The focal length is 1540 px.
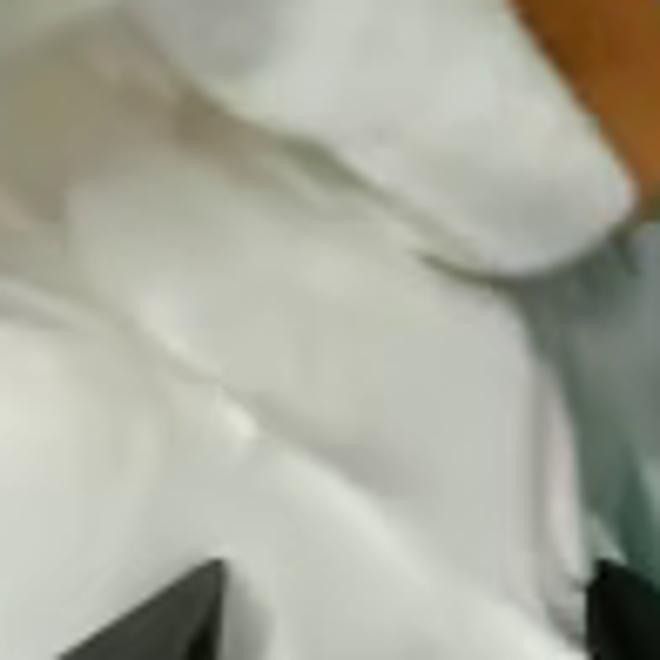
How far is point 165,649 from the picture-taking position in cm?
16.5

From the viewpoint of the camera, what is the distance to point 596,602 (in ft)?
0.604

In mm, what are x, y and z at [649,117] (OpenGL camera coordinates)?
(31, 21, -150)

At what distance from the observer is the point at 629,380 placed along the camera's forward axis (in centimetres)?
17.1

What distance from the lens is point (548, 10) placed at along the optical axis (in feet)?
0.501

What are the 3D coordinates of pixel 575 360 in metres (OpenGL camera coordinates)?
(0.028, -0.003, -0.175)

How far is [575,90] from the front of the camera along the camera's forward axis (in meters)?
0.155

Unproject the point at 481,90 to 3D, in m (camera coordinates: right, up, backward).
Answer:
(0.015, 0.023, -0.147)

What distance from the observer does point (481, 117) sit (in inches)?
5.85

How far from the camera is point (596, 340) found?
17.2 centimetres

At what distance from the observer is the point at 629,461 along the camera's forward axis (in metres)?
0.176

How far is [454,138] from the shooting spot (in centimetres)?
15.0
